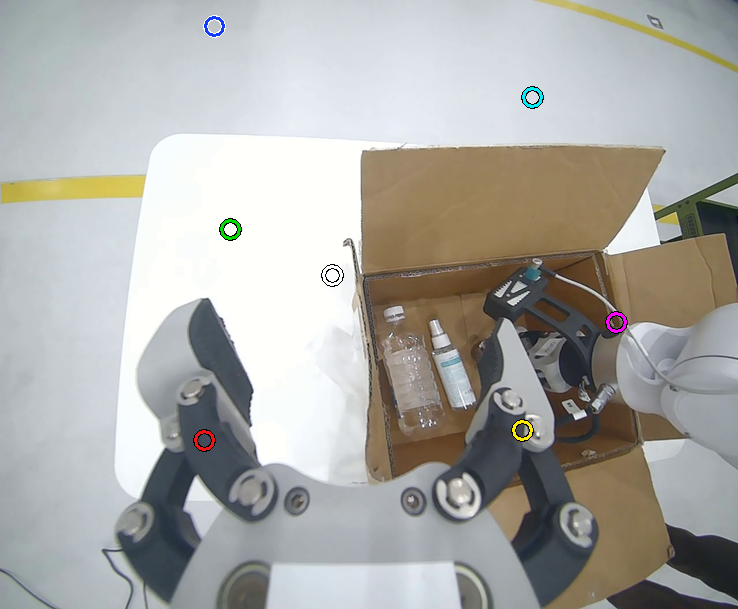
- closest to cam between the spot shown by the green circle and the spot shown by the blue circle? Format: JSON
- {"estimate": "spot shown by the green circle"}
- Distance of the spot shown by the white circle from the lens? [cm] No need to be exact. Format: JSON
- {"estimate_cm": 46}
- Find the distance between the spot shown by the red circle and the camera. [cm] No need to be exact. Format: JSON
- {"estimate_cm": 7}
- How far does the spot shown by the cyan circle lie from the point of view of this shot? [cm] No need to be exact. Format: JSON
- {"estimate_cm": 136}
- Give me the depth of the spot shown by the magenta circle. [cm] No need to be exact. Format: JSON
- {"estimate_cm": 32}
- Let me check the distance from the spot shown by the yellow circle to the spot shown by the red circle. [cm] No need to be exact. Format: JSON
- {"estimate_cm": 8}
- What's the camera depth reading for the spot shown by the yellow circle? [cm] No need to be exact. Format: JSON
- {"estimate_cm": 7}
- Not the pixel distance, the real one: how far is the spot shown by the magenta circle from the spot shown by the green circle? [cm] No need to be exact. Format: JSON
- {"estimate_cm": 56}
